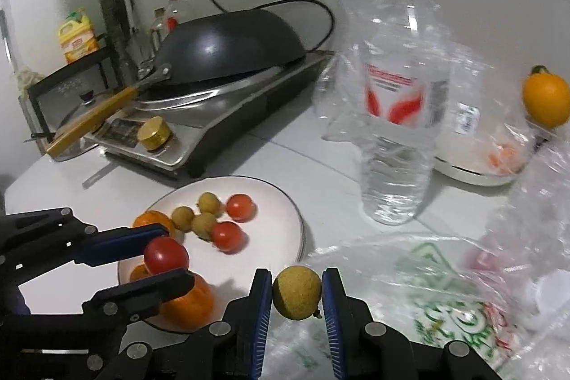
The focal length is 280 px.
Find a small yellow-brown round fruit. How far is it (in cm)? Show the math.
Location: (298, 285)
Edge pixels: (297, 265), (297, 320)
Size in pixels = 320 - 265 = 55 px
Physical size ≈ 2.6 cm
Distance from the camera = focal length · physical size / size in pixels = 280 · 2.6 / 55 = 13.2 cm
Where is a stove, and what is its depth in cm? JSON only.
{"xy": [208, 115], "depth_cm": 31.1}
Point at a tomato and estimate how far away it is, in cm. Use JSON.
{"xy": [165, 253], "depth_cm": 13.4}
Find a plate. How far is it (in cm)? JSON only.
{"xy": [276, 232], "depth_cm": 25.2}
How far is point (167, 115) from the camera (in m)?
0.334
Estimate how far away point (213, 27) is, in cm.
36.5
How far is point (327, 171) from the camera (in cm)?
33.7
